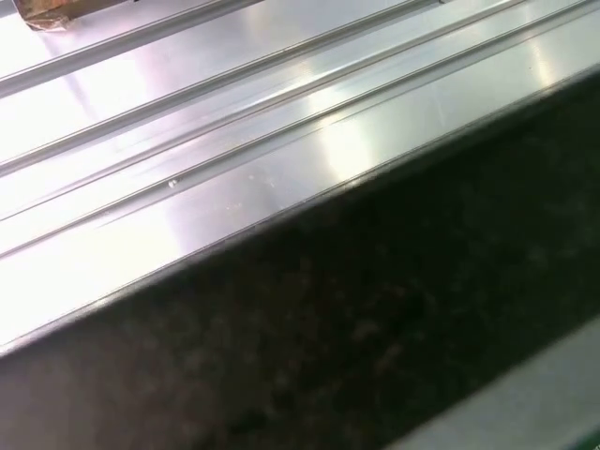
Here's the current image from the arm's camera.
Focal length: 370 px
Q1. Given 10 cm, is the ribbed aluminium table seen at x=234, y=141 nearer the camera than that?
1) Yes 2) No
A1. 2)

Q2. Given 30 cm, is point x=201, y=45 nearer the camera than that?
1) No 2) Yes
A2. 2)

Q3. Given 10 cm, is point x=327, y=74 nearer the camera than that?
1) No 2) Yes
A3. 1)

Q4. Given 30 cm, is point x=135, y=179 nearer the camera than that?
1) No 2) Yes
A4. 2)

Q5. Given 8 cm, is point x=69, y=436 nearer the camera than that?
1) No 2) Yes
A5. 1)

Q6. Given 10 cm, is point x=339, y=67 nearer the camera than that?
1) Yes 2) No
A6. 2)

